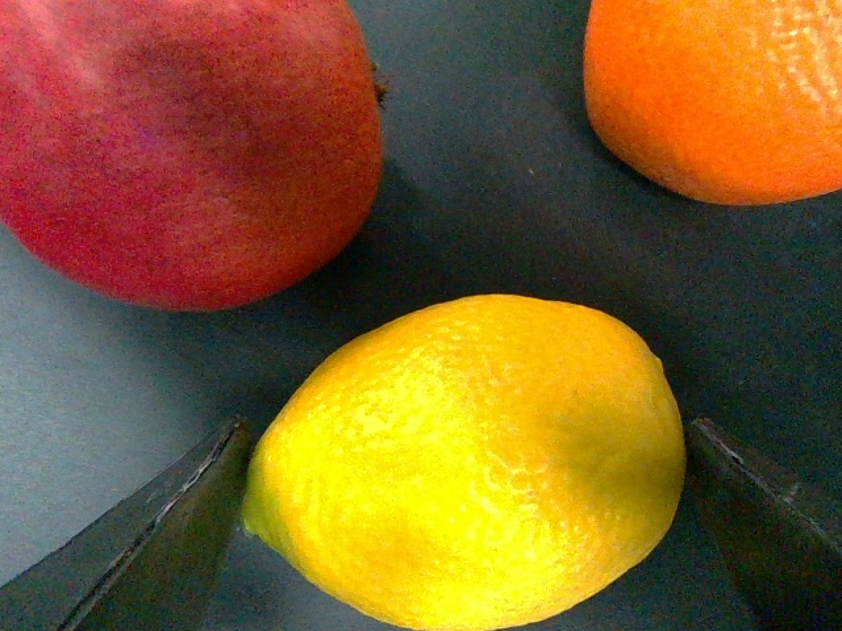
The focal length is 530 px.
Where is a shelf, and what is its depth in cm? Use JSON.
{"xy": [526, 224], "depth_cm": 15.0}
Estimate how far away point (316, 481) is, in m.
0.083
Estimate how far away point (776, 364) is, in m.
0.151
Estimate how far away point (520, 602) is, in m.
0.080
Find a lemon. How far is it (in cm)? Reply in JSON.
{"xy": [467, 460], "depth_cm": 7.9}
